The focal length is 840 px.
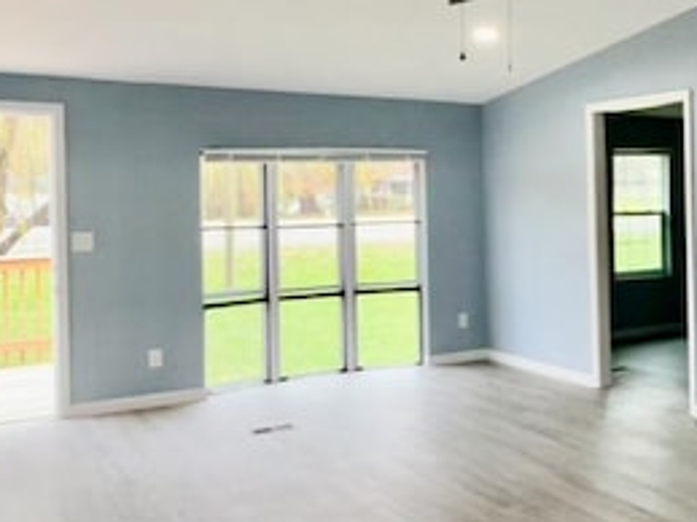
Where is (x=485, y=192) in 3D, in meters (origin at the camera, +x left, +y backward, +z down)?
(-1.31, -7.78, -0.65)

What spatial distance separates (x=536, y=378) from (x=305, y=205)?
2.41 metres

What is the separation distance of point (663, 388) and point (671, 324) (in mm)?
2440

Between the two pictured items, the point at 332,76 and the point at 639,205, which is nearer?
the point at 332,76

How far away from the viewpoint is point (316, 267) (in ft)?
24.1

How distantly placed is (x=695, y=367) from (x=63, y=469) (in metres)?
3.86

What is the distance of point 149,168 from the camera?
6691 millimetres

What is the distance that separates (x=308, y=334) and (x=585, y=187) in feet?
8.88

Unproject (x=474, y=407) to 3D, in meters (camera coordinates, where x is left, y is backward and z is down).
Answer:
(-0.93, -6.05, 1.04)

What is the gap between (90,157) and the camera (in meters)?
6.51

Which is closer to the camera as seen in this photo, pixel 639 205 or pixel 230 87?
pixel 230 87

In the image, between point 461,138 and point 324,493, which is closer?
point 324,493

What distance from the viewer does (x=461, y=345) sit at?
7794 millimetres

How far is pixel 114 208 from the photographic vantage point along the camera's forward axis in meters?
6.60

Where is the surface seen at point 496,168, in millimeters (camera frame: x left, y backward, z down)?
(-1373, -7582, -854)

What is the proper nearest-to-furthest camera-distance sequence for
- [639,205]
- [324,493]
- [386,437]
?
[324,493] < [386,437] < [639,205]

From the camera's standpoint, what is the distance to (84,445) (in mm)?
5741

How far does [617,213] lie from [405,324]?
2.38 meters

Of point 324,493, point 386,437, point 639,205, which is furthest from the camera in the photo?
point 639,205

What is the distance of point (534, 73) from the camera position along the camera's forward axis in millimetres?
6780

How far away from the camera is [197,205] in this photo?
6850 millimetres

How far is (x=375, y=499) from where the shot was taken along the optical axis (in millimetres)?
4364

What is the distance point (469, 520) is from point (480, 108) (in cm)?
468
